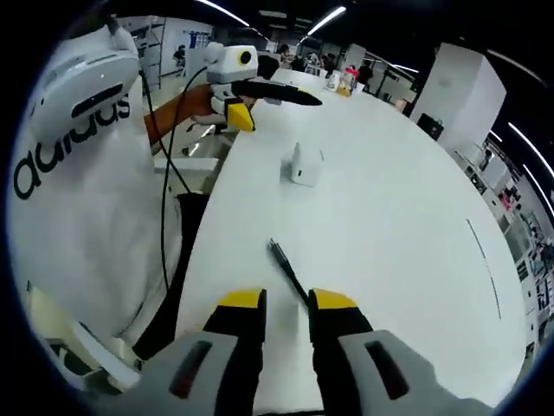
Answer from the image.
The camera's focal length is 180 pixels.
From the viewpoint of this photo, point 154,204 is 0.289 metres away.
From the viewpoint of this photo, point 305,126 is 0.368 metres away.
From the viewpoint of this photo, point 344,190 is 0.244 metres away.
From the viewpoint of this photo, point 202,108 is 0.274 metres away.
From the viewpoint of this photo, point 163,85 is 2.794 metres away.
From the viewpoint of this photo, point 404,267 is 0.179 metres away.
